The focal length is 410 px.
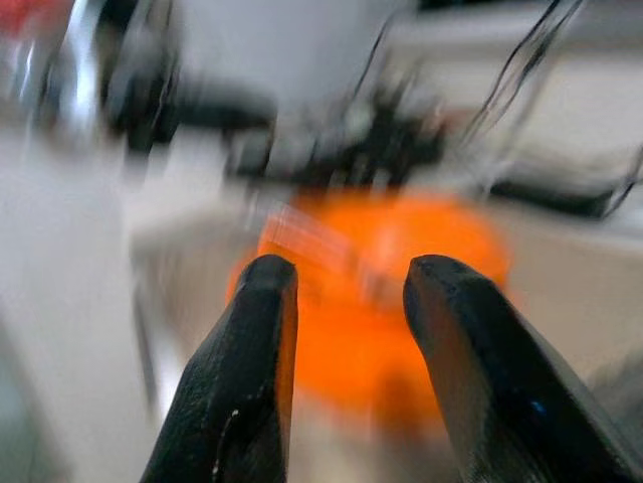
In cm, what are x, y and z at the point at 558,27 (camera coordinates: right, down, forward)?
(29.3, -26.1, 49.1)

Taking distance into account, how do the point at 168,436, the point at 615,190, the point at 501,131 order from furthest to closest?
1. the point at 501,131
2. the point at 615,190
3. the point at 168,436

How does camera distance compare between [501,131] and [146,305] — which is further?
[501,131]

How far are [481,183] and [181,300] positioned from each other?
471mm

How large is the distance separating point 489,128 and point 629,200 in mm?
215

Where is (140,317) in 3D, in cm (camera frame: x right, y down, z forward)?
(-16.3, 7.0, 36.3)

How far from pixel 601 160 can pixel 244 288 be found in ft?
1.790

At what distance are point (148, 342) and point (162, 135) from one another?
168mm

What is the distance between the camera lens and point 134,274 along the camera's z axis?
1.473 feet

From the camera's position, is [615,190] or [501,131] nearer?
[615,190]

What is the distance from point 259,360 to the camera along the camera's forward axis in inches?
2.37

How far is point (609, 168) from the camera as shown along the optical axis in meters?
0.473

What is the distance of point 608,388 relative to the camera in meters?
0.262

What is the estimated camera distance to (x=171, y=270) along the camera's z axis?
1.459ft

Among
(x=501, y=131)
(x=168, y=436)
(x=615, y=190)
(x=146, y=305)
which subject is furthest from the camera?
(x=501, y=131)

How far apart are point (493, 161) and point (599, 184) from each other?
0.157 m

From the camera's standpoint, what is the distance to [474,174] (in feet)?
2.092

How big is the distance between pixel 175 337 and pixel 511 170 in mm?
510

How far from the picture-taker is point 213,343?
0.213ft

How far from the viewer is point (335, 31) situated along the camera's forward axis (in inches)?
32.50

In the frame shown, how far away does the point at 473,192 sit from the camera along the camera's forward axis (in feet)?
2.002

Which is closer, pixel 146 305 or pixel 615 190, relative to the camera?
pixel 146 305

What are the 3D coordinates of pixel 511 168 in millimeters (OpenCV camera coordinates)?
(281, -104, 588)
